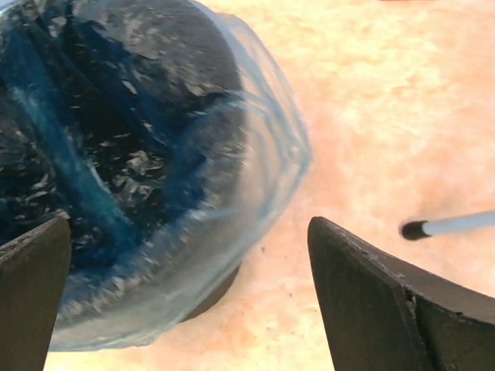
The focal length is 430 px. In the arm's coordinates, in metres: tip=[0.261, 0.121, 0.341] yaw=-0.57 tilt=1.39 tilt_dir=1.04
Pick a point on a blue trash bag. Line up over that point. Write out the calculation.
Blue trash bag: pixel (78, 125)
Where the gripper would land: (259, 345)
Error right in the picture ≈ -0.142 m
Error up in the picture ≈ 0.171 m
Picture right, in the arm's axes = (cos(yaw), sin(yaw)) = (cos(-0.57), sin(-0.57)) = (0.842, -0.540)
Picture up, in the arm's axes = (-sin(yaw), cos(yaw)) = (0.540, 0.842)
Move = error right × picture right + error up × picture up = -0.142 × (0.842, -0.540) + 0.171 × (0.540, 0.842) = (-0.027, 0.221) m
Target = tip + move = (0.261, 0.121) + (-0.027, 0.221) = (0.234, 0.342) m
Length of the move = √((-0.027)² + 0.221²) = 0.223 m
Lined up already (within 0.02 m)? 0.223 ≥ 0.02, so no
